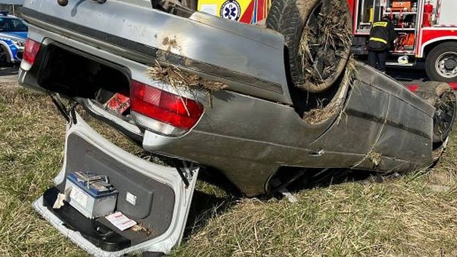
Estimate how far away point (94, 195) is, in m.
2.465
